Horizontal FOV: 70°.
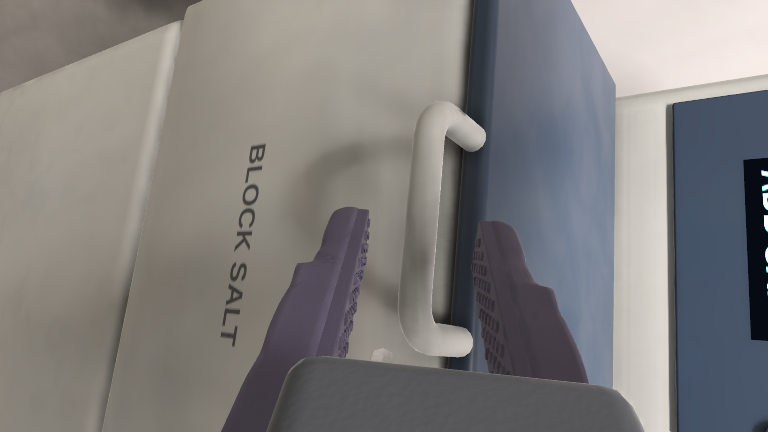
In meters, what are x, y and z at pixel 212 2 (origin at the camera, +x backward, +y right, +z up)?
(-0.356, -0.112, 0.140)

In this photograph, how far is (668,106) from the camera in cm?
41.0

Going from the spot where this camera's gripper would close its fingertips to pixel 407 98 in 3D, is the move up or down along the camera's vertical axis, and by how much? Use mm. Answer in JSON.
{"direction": "up", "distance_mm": 60}

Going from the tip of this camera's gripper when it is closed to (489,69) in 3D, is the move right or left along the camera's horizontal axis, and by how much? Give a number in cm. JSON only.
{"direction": "right", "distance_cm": 3.2}

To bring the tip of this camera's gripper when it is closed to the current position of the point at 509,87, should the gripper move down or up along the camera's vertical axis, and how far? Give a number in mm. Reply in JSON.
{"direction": "up", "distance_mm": 63}

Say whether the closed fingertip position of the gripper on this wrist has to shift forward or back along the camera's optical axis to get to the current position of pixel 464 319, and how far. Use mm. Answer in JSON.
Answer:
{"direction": "forward", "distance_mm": 35}

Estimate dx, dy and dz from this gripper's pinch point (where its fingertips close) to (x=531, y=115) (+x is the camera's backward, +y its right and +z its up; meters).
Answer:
(-0.091, 0.059, 0.055)

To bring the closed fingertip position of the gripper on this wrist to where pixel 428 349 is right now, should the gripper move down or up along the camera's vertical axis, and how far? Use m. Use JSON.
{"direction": "down", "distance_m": 0.037}

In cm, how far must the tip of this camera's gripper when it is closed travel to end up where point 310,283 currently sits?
5.5

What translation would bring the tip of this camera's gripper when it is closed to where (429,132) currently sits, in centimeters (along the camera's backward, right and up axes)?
(-1.6, 0.4, 3.5)

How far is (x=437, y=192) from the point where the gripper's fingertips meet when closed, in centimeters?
2.1

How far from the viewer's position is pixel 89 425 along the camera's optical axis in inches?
12.84

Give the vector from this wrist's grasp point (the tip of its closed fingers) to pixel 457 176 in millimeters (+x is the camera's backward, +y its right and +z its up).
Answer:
(-56, 19, 23)

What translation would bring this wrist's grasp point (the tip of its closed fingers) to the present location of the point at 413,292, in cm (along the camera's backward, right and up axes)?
(-0.4, -0.2, -1.7)

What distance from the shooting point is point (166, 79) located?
14.69 inches

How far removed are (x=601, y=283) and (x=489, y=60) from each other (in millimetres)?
197

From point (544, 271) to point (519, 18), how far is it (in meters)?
0.120

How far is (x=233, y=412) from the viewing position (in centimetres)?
8.5

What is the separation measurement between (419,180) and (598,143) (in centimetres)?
22.9

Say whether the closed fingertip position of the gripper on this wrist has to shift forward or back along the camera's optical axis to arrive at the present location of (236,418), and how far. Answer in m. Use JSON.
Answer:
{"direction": "back", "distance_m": 0.084}
